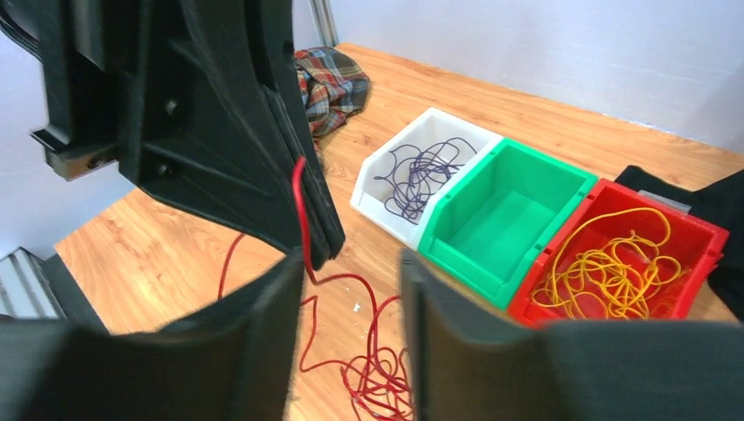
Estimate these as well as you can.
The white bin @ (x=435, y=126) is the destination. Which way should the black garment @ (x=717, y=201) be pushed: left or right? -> left
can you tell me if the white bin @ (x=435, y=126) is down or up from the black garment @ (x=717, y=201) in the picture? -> up
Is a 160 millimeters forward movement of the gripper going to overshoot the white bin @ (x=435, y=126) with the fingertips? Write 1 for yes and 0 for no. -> 0
